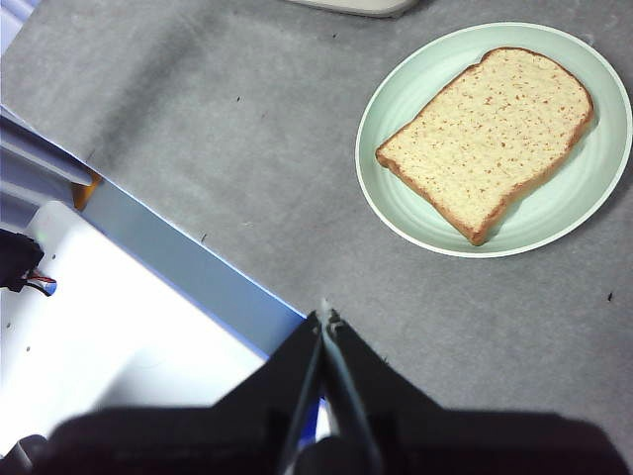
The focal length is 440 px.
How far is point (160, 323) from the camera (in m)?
0.435
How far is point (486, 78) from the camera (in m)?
0.359
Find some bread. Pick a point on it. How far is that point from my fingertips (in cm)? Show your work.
Where the fingertips would meet: at (324, 322), depth ~ 13.4 cm
Bread: at (504, 124), depth ~ 34.2 cm
Forward = object depth - fingertip depth = 34.2 - 13.4 = 20.8 cm
Right of the fingertips ~ 13.8 cm
Down from the fingertips ~ -11.1 cm
Distance = sqrt(forward**2 + right**2 + down**2) = sqrt(20.8**2 + 13.8**2 + (-11.1)**2) = 27.3 cm
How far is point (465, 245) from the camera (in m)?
0.337
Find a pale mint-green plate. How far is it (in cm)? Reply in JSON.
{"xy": [557, 208], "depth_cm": 32.2}
